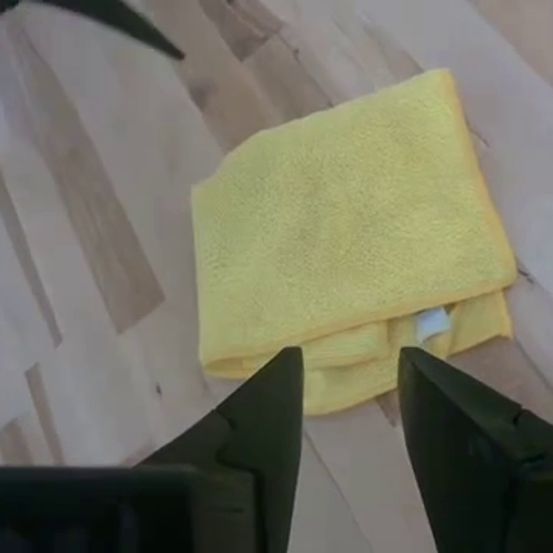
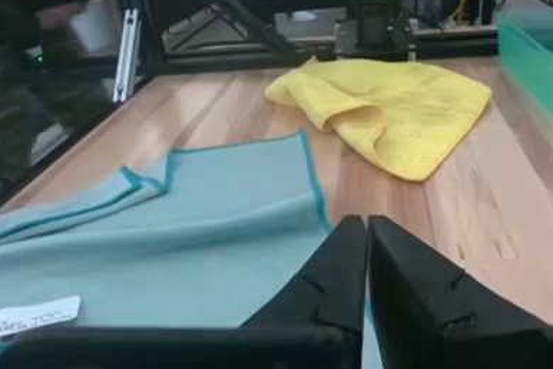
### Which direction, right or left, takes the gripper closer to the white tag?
left

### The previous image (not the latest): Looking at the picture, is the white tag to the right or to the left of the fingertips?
right

